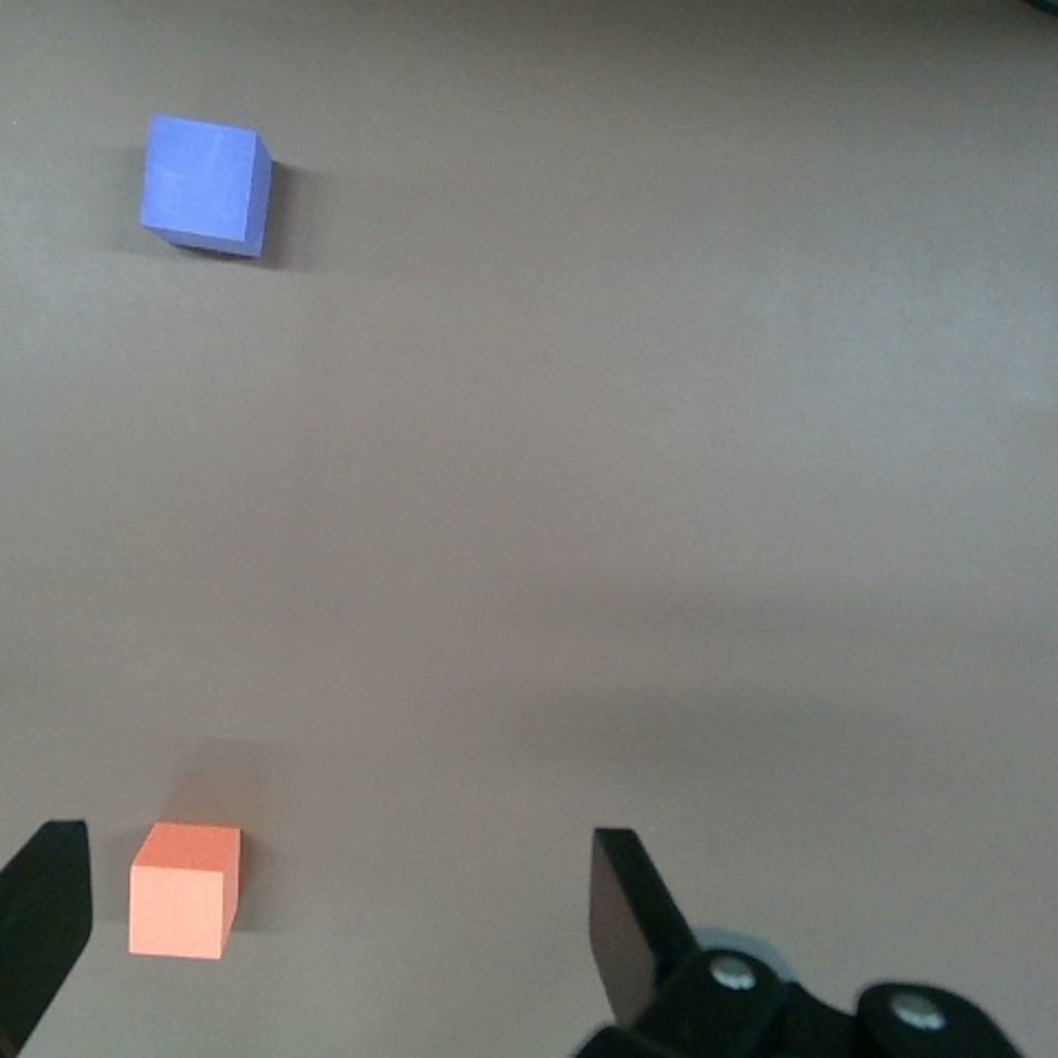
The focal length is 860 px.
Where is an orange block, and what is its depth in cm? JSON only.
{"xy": [186, 865], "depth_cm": 55.2}
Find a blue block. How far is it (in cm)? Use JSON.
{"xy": [206, 170], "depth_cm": 47.2}
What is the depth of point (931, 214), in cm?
53.7
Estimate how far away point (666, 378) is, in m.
0.552
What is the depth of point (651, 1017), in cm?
9.8
